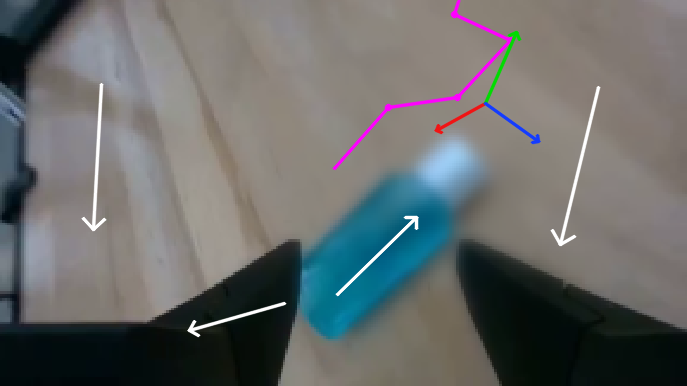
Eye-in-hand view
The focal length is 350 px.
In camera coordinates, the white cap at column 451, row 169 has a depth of 135mm.
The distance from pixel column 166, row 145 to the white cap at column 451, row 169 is 217mm.
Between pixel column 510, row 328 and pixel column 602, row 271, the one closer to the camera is pixel column 510, row 328.
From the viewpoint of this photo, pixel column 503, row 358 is 80mm away.
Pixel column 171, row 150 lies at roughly 255mm from the camera.
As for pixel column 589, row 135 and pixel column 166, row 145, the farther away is pixel column 166, row 145.
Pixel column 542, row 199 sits 128mm from the camera.
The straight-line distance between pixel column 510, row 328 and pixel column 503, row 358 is 9mm.
